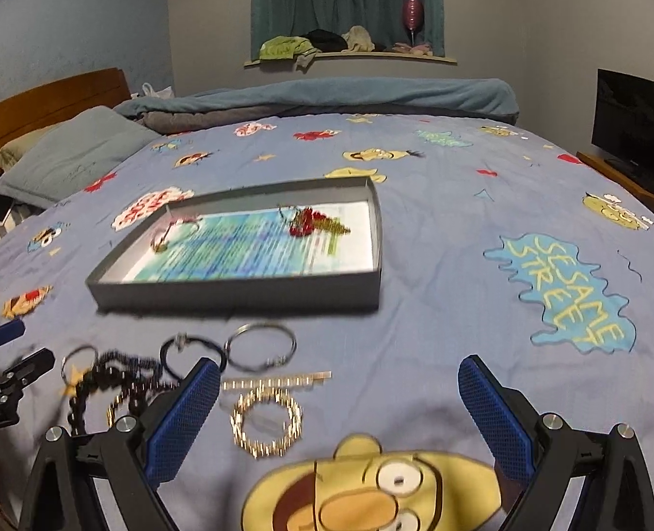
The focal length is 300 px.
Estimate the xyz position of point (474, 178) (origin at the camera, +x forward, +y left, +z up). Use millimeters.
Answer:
(426, -237, 144)

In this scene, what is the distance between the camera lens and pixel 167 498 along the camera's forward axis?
0.109m

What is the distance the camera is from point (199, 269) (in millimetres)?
287

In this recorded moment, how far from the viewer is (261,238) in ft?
1.059

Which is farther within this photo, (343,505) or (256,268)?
(256,268)

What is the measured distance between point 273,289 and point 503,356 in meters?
0.165

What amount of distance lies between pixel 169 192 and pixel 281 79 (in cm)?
196.0

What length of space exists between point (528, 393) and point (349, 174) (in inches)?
15.74

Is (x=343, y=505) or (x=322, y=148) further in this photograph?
(x=322, y=148)

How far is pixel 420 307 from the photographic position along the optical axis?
0.210 meters

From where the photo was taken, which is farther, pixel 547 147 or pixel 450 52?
pixel 450 52

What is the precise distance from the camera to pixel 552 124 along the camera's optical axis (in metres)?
1.455

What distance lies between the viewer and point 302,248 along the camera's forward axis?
295 mm

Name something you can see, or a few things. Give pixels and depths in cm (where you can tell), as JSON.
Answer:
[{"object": "pinkish bracelet", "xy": [161, 236]}, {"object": "gold chain bracelet", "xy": [267, 422]}, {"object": "gold bar clip", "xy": [277, 382], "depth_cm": 16.5}, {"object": "grey tray", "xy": [243, 296], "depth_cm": 21.5}]

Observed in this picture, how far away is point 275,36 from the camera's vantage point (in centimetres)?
189.2

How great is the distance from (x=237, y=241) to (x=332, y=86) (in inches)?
40.03

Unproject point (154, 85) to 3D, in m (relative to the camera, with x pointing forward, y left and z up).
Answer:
(1.667, 1.302, 1.372)

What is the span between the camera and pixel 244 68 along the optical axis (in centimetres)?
190.9
